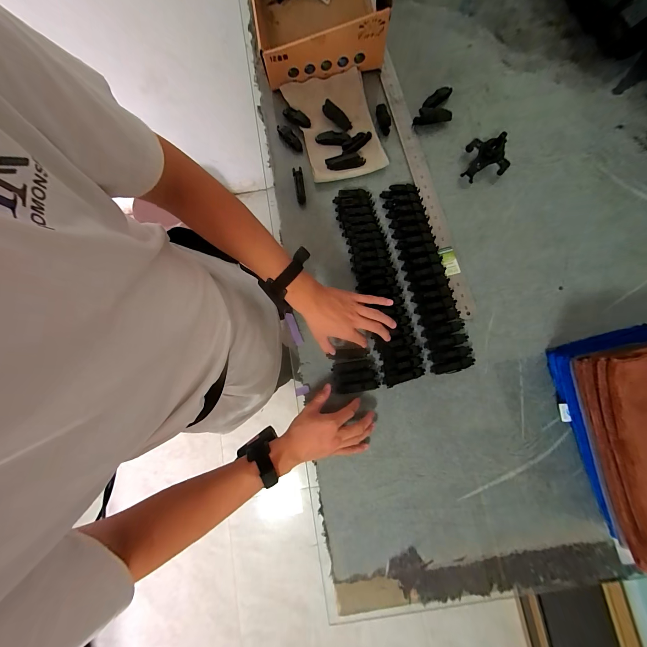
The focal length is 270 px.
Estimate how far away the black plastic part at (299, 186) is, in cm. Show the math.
Edges: (295, 168), (302, 206)
Physical size ≈ 8.8 cm
Size in pixels = √((302 - 295)² + (206 - 168)²) = 39 px
Distance from the camera = focal length · physical size / size in pixels = 270 · 8.8 / 39 = 60.9 cm
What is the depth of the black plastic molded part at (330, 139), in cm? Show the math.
Edges: (315, 136), (350, 139)
Physical size ≈ 7.9 cm
Size in pixels = √((350 - 315)² + (139 - 136)²) = 35 px
Distance from the camera = focal length · physical size / size in pixels = 270 · 7.9 / 35 = 60.9 cm
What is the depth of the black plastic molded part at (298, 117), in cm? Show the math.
Edges: (283, 110), (311, 125)
Physical size ≈ 7.4 cm
Size in pixels = √((311 - 283)² + (125 - 110)²) = 32 px
Distance from the camera = focal length · physical size / size in pixels = 270 · 7.4 / 32 = 62.4 cm
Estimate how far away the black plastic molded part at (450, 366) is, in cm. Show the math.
Edges: (430, 371), (475, 360)
Physical size ≈ 8.6 cm
Size in pixels = √((475 - 430)² + (371 - 360)²) = 46 px
Distance from the camera = focal length · physical size / size in pixels = 270 · 8.6 / 46 = 50.5 cm
